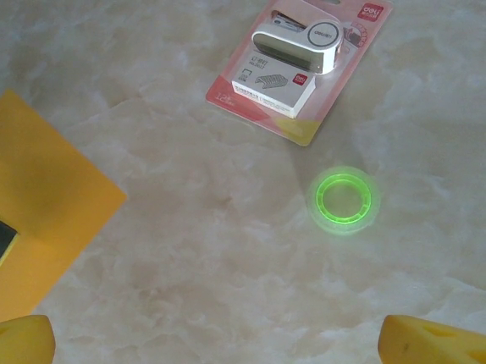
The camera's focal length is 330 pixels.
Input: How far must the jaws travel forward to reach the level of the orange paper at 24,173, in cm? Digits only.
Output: 21.9
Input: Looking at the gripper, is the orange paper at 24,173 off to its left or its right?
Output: left
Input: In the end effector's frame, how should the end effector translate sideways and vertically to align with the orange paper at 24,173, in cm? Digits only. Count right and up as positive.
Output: [-17.5, -3.2]
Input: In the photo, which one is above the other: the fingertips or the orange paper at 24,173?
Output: the orange paper at 24,173
